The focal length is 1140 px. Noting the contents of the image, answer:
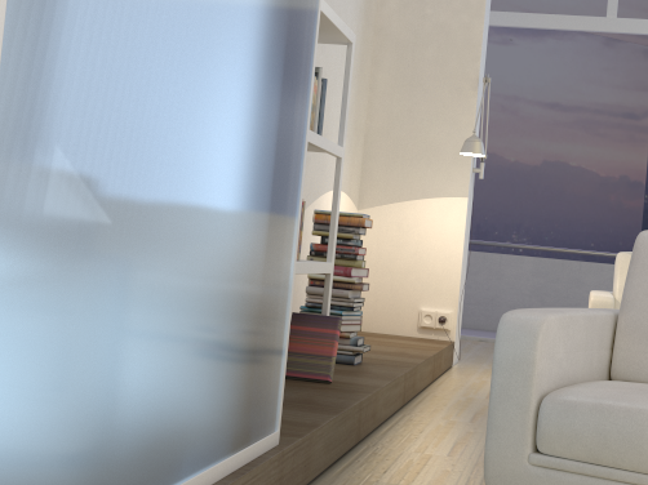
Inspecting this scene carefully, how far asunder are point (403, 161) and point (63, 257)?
230 inches

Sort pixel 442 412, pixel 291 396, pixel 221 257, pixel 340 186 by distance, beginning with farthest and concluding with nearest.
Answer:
pixel 442 412 → pixel 340 186 → pixel 291 396 → pixel 221 257

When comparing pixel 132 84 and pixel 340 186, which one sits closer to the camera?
pixel 132 84

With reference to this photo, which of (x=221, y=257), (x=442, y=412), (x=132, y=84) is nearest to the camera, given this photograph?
(x=132, y=84)

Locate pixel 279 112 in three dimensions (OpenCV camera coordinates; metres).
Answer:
(-0.11, -0.31, 2.73)

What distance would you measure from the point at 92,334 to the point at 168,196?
357mm

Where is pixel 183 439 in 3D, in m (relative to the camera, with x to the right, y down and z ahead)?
(-0.27, 0.38, 2.26)

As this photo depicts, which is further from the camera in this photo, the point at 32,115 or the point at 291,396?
the point at 291,396

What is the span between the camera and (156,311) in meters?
2.04

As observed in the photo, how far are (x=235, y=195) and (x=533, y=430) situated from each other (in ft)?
3.56

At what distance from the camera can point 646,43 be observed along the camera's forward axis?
16891 mm

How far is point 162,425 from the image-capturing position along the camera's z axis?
213 cm

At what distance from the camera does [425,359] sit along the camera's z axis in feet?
19.3

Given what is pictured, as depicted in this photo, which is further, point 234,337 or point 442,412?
point 442,412

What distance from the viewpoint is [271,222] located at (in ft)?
9.03

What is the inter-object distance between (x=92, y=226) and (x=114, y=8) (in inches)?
13.1

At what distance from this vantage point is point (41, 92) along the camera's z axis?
1.53 meters

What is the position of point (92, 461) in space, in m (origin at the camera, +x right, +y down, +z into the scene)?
(-0.36, 0.34, 1.83)

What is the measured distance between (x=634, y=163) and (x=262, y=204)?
14.5 meters

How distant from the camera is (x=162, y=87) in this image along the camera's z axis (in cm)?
196

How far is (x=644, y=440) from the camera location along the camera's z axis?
2801 mm

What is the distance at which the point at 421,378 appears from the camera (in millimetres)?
5736

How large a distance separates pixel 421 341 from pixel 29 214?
18.6 feet
